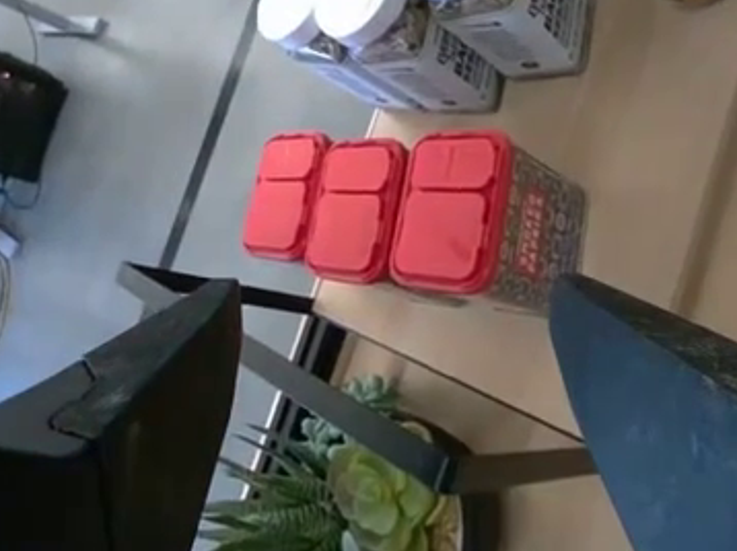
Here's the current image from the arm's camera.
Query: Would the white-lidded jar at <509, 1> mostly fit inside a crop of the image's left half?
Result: no
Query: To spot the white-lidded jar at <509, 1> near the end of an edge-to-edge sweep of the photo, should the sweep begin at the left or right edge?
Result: left
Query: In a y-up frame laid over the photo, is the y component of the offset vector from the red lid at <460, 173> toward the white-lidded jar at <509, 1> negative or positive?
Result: positive
